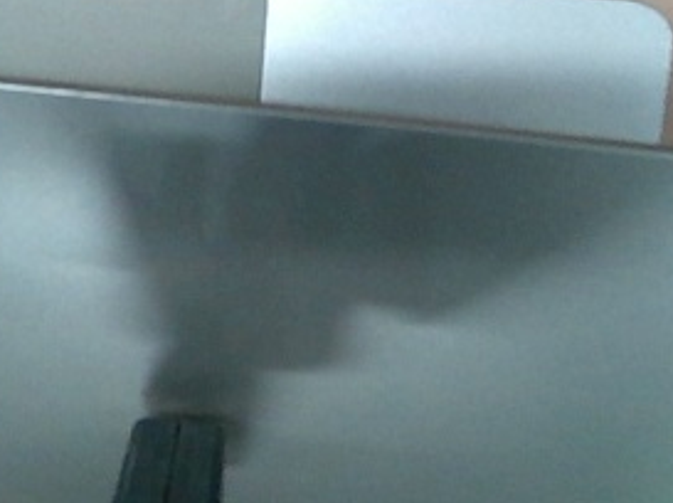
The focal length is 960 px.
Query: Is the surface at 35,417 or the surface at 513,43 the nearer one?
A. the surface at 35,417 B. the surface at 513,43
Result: A
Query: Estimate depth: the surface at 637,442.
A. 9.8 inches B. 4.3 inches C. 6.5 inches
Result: C
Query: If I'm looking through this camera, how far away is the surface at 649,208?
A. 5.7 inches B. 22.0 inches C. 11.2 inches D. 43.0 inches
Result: A
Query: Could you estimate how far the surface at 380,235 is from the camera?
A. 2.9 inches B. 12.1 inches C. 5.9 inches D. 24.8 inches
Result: C
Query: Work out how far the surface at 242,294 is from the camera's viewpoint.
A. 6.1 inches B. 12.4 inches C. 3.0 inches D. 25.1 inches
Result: A
